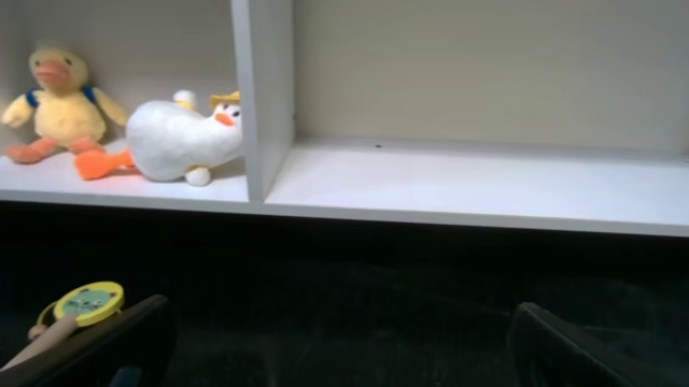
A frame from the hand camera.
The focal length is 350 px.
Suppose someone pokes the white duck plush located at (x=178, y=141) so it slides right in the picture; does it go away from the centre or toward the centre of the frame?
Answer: toward the centre
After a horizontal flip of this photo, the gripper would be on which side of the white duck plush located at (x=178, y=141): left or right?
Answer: left
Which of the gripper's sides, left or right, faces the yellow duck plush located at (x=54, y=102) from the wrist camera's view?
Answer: left
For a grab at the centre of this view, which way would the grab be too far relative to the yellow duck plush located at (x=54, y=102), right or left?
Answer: right
